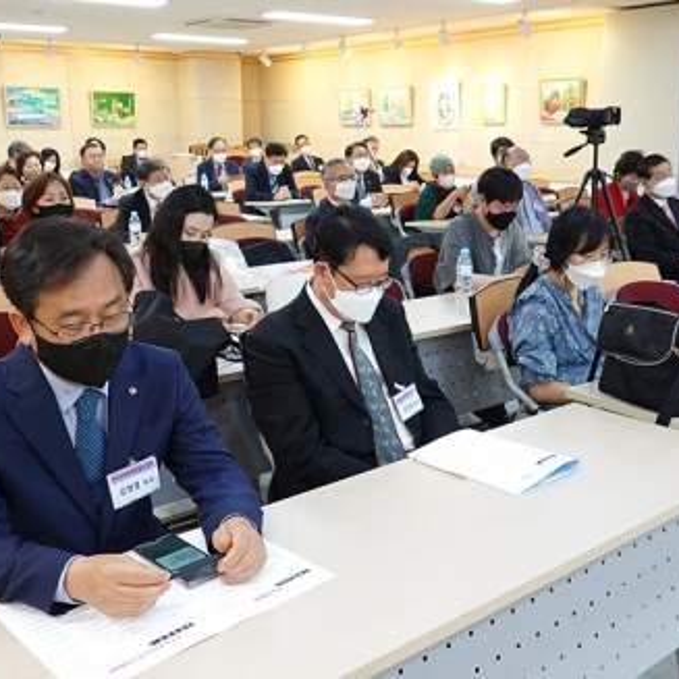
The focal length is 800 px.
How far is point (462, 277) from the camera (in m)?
3.980
